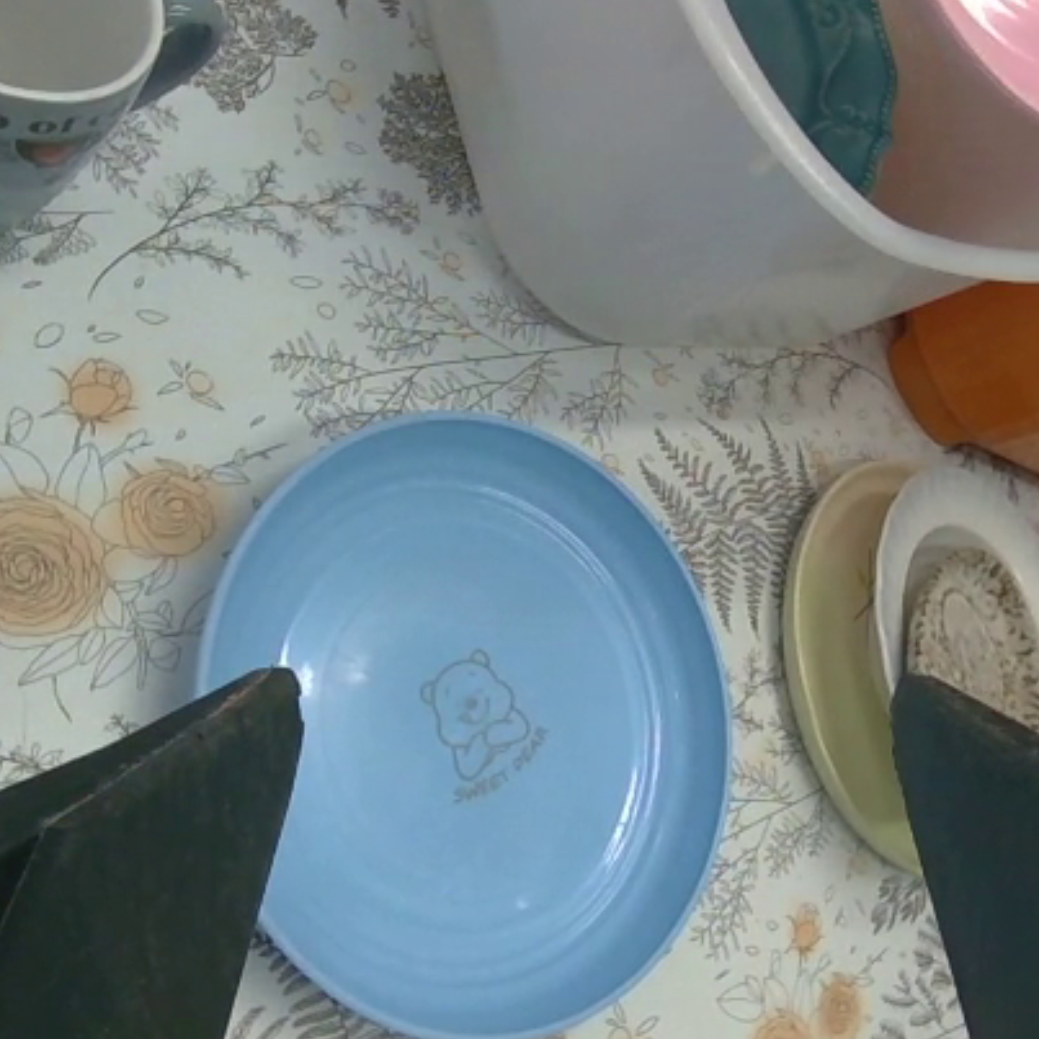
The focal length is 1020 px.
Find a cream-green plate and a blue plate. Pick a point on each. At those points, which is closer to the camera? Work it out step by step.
Cream-green plate: at (831, 671), depth ≈ 46.0 cm
Blue plate: at (465, 723), depth ≈ 33.8 cm
Comparison: 33.8 < 46.0
Answer: blue plate
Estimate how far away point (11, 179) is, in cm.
23.6
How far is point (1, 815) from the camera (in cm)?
9.1
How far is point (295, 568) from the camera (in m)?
0.306
